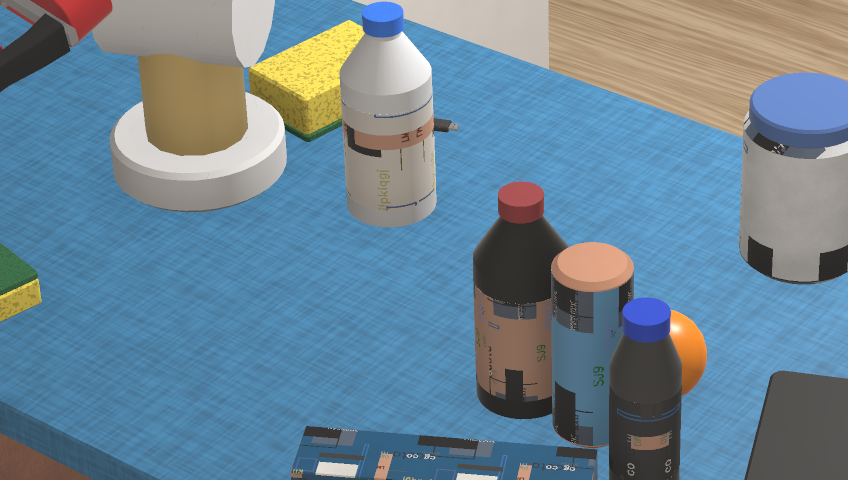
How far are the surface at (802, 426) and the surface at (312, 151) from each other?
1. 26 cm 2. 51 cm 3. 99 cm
2.

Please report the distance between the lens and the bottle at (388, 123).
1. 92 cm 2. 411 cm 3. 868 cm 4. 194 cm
4.

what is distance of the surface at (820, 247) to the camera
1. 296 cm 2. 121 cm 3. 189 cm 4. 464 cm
3.

